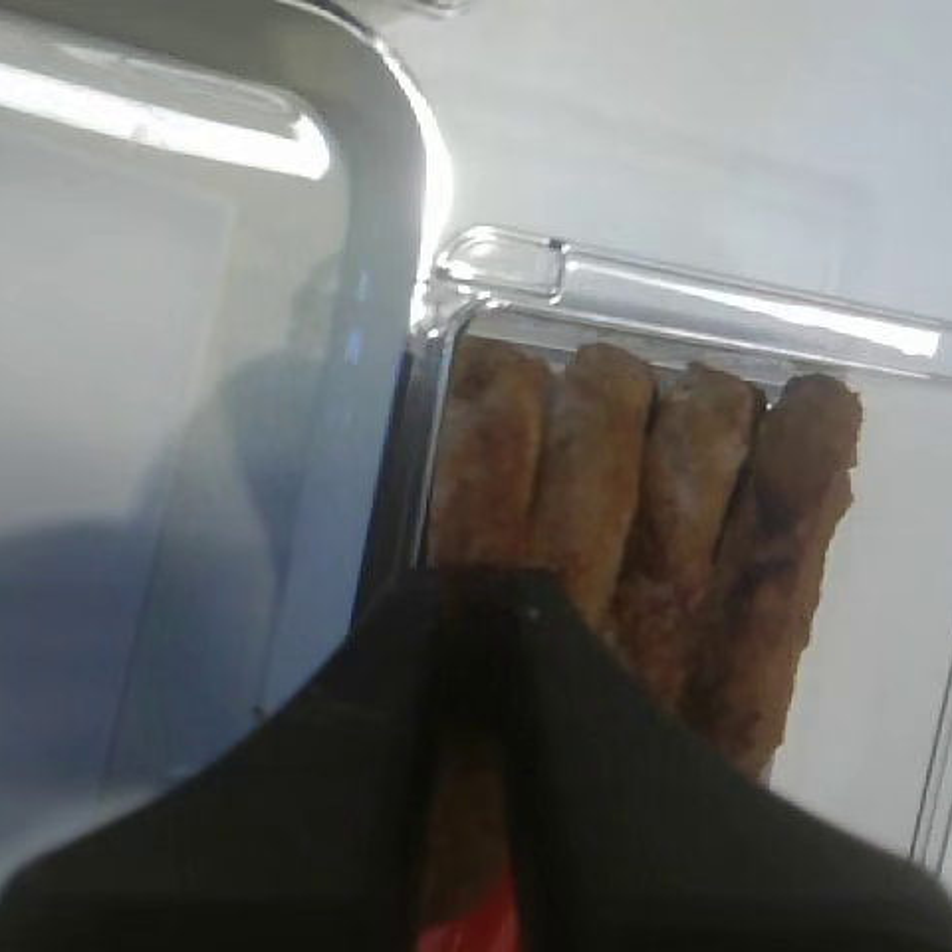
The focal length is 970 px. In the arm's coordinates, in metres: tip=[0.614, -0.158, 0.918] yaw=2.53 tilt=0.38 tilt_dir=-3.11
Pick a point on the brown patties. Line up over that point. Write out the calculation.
Brown patties: pixel (649, 475)
Where the gripper would land: (366, 528)
Gap right in the image ≈ 0.041 m
Gap up in the image ≈ 0.014 m
Image right, in the arm's axes = (cos(yaw), sin(yaw)) = (cos(2.53), sin(2.53)) = (-0.819, 0.574)
Image up, in the arm's axes = (-sin(yaw), cos(yaw)) = (-0.574, -0.819)
Move = gap right · image right + gap up · image up = 0.041 · (-0.819, 0.574) + 0.014 · (-0.574, -0.819) = (-0.042, 0.012) m
Target = tip + move = (0.614, -0.158) + (-0.042, 0.012) = (0.572, -0.146) m
Distance to move = √((-0.042)² + 0.012²) = 0.044 m
Lined up before moving (within 0.02 m)? 0.044 ≥ 0.02, so no
